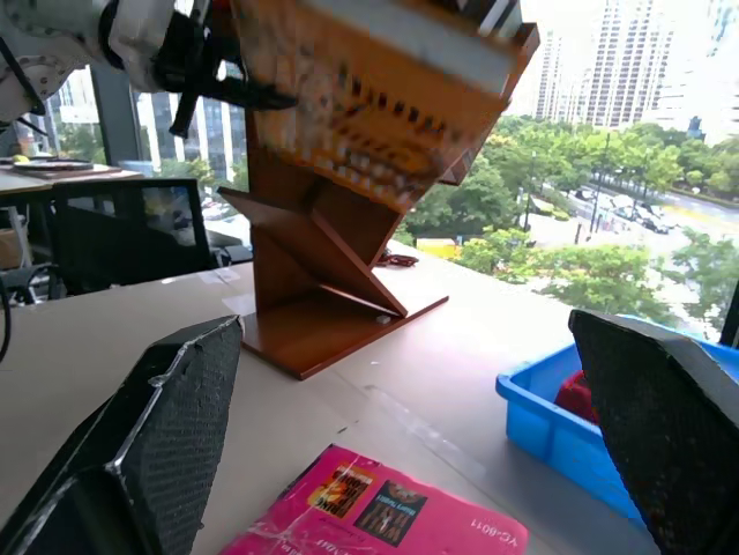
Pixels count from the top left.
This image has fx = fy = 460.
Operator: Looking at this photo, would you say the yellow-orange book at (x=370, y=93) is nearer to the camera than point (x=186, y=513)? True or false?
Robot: False
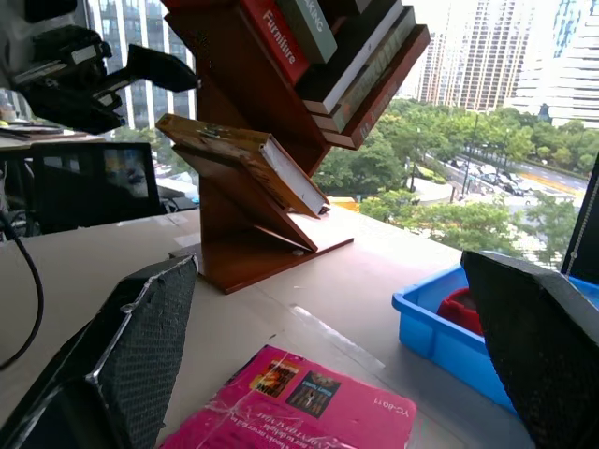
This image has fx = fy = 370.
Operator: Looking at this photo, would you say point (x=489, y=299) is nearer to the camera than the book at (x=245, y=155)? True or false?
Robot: True
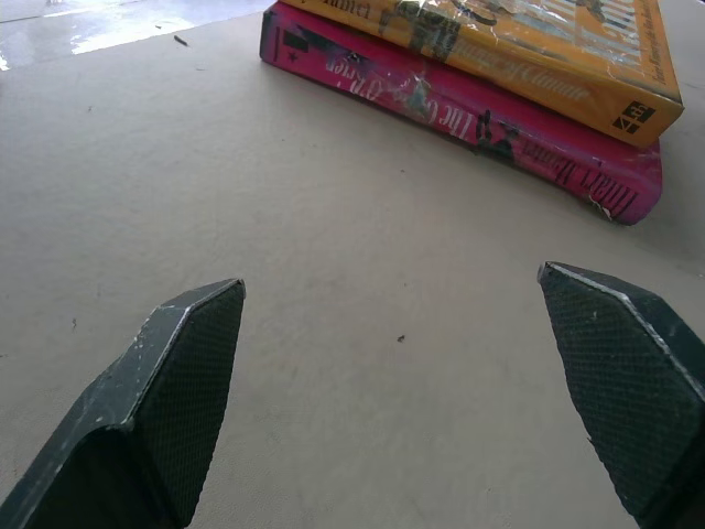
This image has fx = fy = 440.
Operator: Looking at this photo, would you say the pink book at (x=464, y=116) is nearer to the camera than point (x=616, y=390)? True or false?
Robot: False
